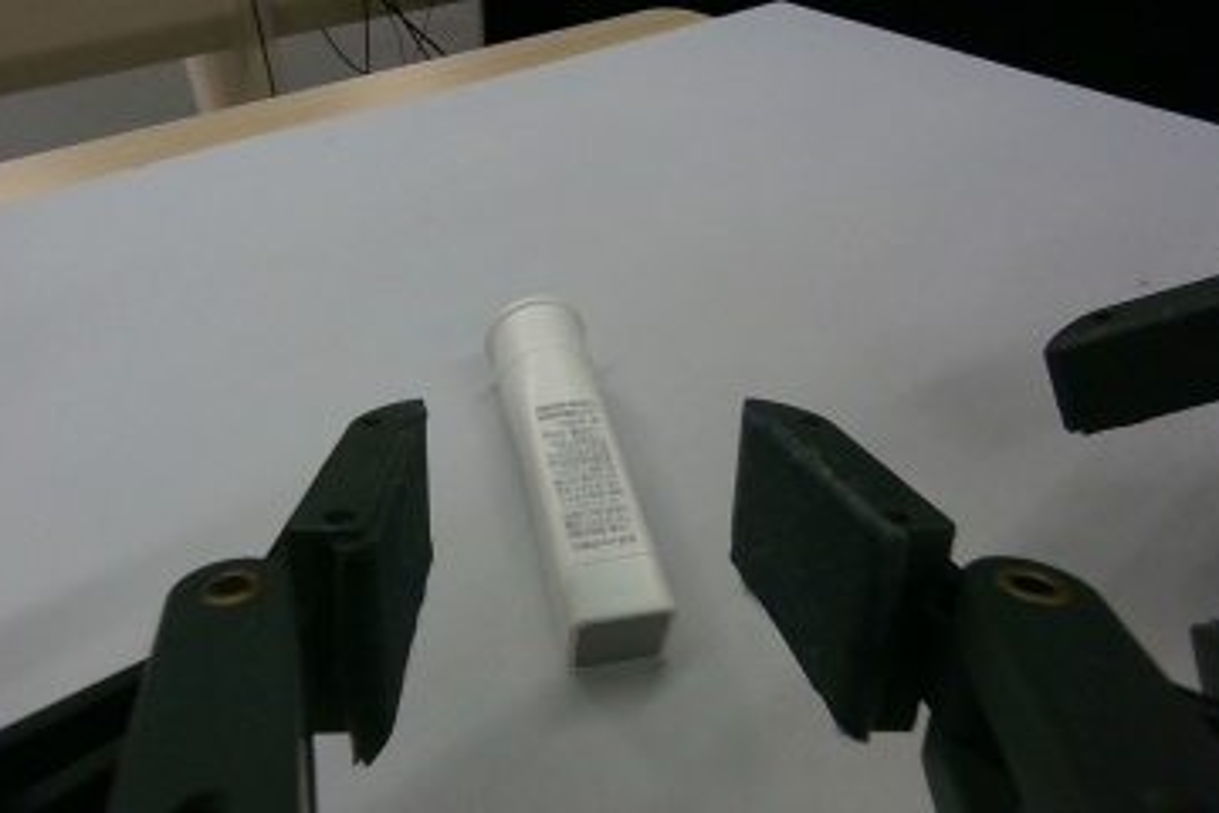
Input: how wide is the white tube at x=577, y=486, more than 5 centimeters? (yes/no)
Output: No
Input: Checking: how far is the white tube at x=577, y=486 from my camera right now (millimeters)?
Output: About 150 millimeters
